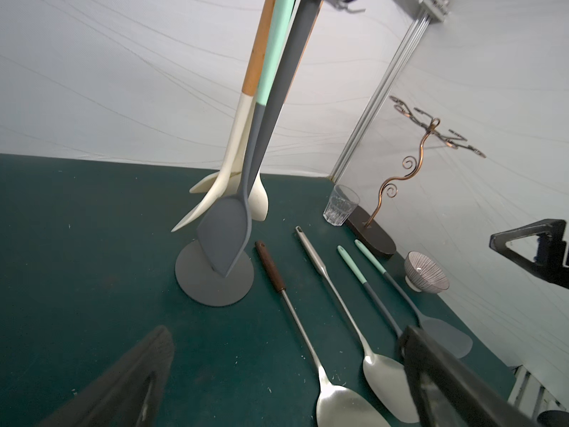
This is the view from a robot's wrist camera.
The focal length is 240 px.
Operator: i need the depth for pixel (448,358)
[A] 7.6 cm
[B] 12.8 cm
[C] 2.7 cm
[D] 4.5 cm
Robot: A
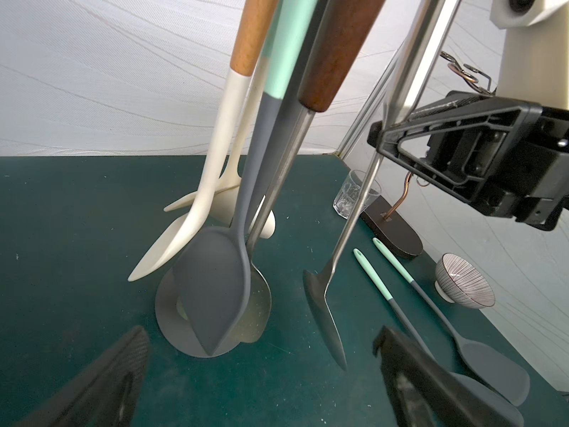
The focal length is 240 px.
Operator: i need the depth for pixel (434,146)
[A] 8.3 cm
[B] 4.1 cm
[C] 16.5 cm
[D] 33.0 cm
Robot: C
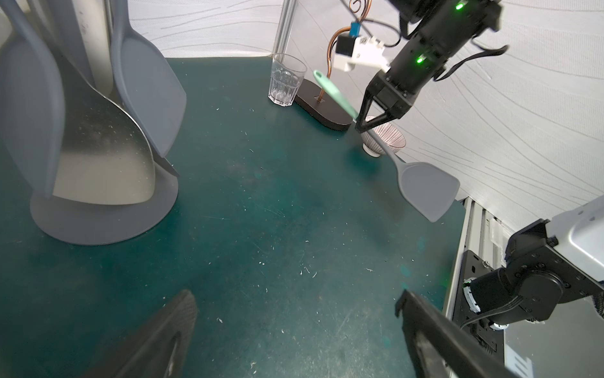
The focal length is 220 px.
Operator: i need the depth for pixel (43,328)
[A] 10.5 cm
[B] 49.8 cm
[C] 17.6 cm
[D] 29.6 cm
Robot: C
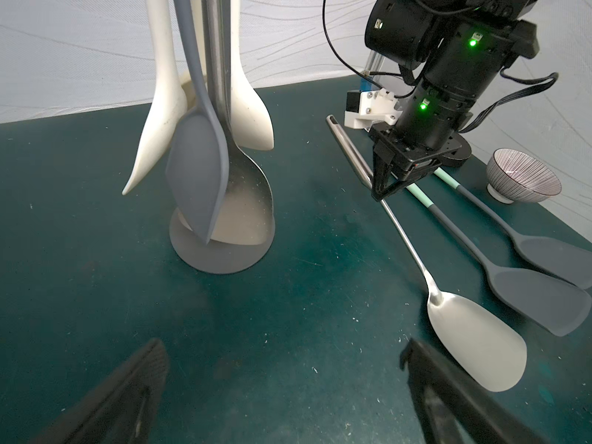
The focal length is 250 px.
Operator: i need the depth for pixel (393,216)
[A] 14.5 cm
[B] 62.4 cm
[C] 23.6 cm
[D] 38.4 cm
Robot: D
